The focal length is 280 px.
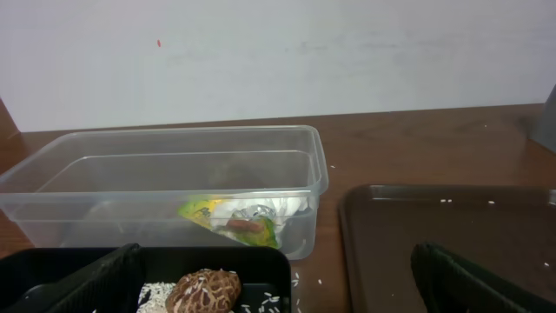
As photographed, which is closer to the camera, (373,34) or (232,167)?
(232,167)

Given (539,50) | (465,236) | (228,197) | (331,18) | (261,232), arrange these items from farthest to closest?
(539,50)
(331,18)
(465,236)
(261,232)
(228,197)

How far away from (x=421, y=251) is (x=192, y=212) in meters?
0.20

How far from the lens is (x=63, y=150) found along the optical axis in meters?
0.34

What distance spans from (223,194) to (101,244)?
0.477 feet

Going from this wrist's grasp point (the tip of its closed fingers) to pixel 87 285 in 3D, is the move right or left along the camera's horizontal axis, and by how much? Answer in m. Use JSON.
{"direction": "left", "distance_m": 0.045}

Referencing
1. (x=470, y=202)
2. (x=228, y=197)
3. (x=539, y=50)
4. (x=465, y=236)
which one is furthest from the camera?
(x=539, y=50)

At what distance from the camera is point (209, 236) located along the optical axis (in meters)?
0.27

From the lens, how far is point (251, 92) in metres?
0.59

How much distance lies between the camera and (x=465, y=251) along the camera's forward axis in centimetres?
29.0

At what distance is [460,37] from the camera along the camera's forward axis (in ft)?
1.80

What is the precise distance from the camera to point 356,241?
0.31m

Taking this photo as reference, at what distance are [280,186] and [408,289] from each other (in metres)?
0.19

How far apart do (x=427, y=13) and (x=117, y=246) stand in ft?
2.03

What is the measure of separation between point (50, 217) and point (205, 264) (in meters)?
0.15

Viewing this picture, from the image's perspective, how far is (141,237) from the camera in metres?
0.27

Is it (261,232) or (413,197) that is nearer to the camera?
(261,232)

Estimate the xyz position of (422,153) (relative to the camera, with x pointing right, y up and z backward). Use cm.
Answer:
(23.7, 0.6, -46.8)

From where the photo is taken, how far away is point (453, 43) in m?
0.55

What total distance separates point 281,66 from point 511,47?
46.3cm

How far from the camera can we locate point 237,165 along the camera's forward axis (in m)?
0.37

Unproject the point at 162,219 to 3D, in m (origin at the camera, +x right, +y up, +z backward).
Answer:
(-0.107, -0.057, -0.256)

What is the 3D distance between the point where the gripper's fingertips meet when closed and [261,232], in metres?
0.18

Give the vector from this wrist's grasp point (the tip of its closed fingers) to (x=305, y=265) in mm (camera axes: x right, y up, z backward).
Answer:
(27, -77, -191)

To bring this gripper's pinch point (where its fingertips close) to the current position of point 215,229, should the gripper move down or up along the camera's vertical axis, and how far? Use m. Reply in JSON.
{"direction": "down", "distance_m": 0.035}

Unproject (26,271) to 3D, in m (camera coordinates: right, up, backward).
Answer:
(-0.243, -0.110, -0.267)
